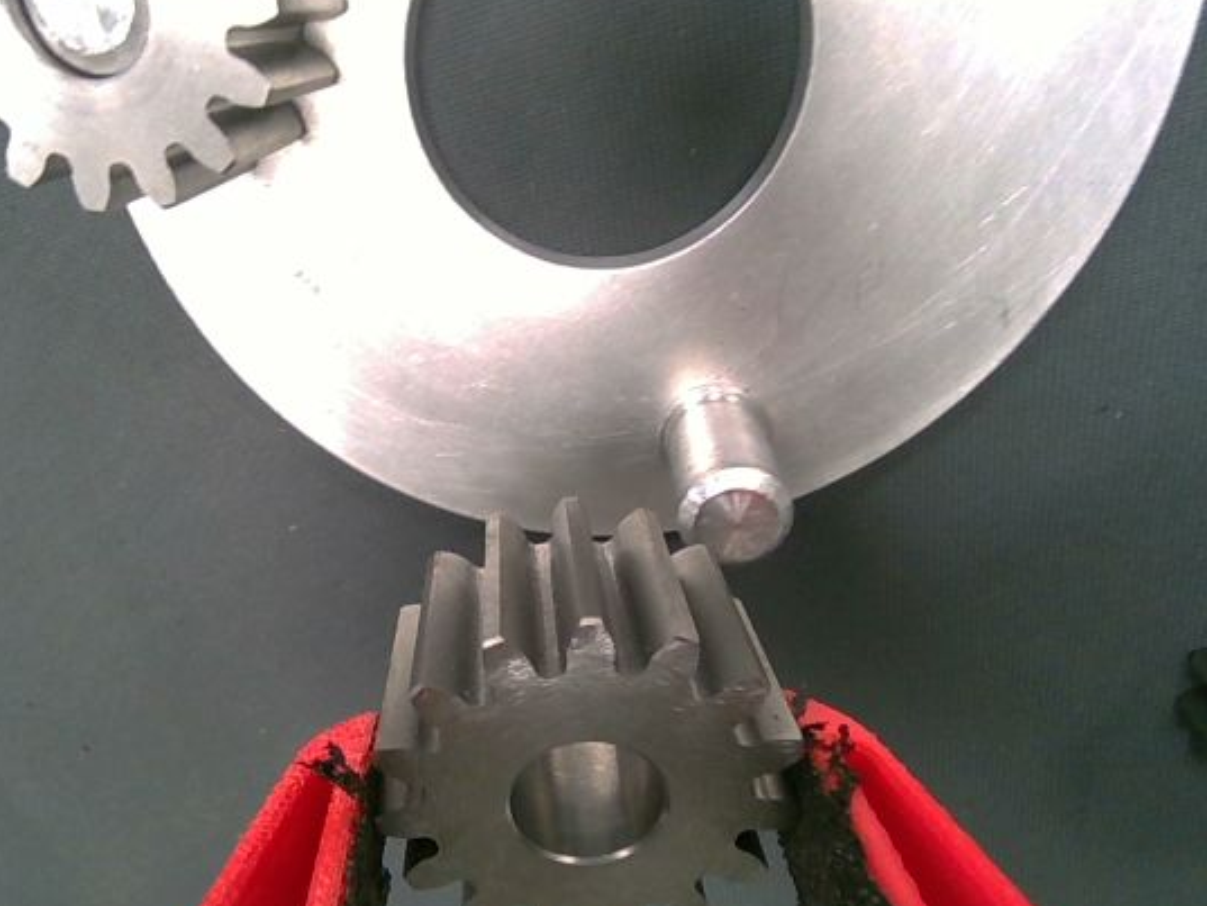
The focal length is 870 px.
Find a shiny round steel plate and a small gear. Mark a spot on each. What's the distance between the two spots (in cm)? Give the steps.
Shiny round steel plate: pixel (967, 142), depth ≈ 10.8 cm
Small gear: pixel (607, 794), depth ≈ 8.9 cm
Gap across the image ≈ 8.9 cm
Depth gap = 10.8 − 8.9 = 1.9 cm
Total distance = √(gap across the image² + depth gap²) = √(8.9² + 1.9²) = 9.1 cm
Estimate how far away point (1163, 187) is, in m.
0.114
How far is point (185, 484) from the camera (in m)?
0.153
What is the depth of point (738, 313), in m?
0.122
